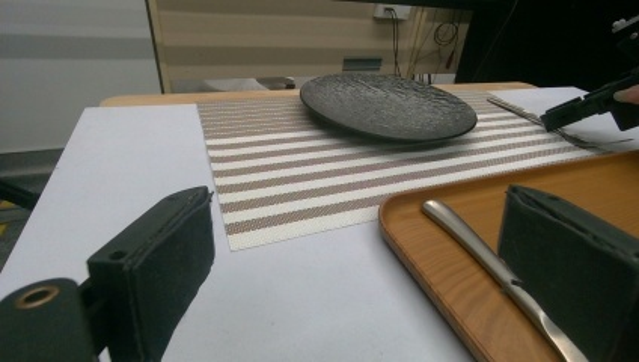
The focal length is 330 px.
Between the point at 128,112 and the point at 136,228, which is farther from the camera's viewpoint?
the point at 128,112

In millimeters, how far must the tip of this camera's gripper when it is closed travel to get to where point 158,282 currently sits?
65

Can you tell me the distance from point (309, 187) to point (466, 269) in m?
0.13

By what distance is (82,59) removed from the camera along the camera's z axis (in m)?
1.12

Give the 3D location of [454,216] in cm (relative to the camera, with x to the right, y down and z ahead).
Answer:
(9.6, 2.5, 23.3)

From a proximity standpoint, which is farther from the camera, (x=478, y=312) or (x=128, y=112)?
(x=128, y=112)

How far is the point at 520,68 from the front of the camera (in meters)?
1.37

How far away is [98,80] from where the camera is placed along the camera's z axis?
1173 millimetres

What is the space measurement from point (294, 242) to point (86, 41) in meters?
1.29

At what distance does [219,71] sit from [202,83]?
0.09 meters

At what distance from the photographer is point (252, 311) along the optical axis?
167 mm

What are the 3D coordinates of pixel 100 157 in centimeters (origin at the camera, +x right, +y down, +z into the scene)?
(-18.4, -1.9, 27.1)

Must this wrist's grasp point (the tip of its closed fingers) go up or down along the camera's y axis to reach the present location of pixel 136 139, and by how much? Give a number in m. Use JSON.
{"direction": "up", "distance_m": 0.046}

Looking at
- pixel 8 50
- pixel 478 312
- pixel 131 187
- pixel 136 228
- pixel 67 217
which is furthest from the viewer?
pixel 8 50

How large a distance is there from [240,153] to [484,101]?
1.283 feet

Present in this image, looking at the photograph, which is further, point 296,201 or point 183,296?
point 296,201

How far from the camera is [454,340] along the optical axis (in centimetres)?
16.4

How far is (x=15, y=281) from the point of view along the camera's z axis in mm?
168

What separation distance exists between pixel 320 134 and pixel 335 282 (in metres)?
0.19

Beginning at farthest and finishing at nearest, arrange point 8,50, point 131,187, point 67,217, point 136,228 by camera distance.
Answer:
1. point 8,50
2. point 131,187
3. point 67,217
4. point 136,228

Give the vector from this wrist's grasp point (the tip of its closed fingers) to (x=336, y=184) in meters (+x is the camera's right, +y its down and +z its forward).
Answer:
(0.004, -0.004, 0.156)

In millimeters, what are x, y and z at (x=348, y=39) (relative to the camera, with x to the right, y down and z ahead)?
(129, -644, 1492)

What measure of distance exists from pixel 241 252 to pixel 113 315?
0.461 feet

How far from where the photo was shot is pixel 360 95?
433mm

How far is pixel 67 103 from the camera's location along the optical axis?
46.14 inches

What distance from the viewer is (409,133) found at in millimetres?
340

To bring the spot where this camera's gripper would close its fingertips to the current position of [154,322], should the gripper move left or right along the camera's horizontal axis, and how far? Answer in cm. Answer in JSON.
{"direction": "left", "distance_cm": 4.3}
